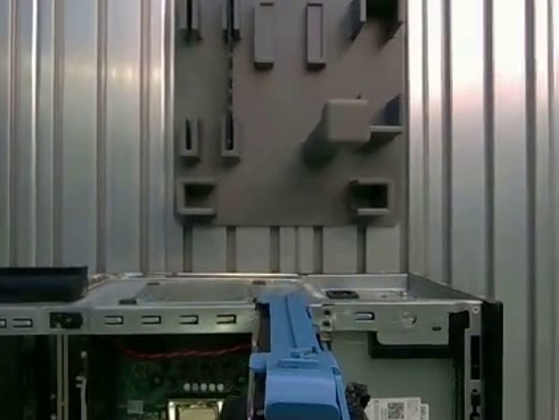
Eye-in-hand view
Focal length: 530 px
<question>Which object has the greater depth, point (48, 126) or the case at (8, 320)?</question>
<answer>point (48, 126)</answer>
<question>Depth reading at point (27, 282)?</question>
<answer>325 millimetres</answer>
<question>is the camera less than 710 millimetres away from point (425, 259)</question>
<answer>yes</answer>
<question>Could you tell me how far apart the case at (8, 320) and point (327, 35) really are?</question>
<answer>347 millimetres</answer>
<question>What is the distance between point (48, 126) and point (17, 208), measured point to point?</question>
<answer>78 millimetres</answer>
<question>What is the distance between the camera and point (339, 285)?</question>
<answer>469 millimetres</answer>
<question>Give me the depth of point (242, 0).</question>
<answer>472 millimetres</answer>
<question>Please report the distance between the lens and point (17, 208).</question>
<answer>466 millimetres</answer>
